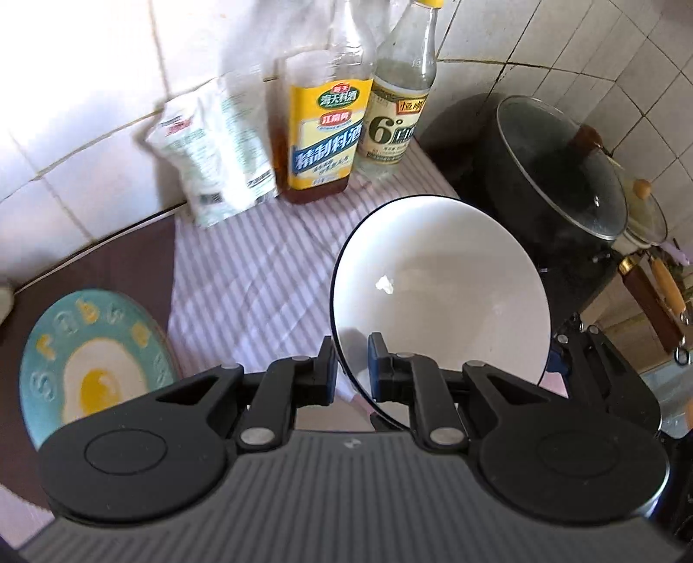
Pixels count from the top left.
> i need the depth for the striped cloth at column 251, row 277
32.5 centimeters.
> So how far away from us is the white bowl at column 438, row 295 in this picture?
18.5 centimeters.
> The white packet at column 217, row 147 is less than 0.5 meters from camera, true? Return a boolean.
True
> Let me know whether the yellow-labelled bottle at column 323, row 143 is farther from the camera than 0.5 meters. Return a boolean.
False
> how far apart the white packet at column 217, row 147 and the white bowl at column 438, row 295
23.1 centimeters.
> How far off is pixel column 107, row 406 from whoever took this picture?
22.3 centimeters.
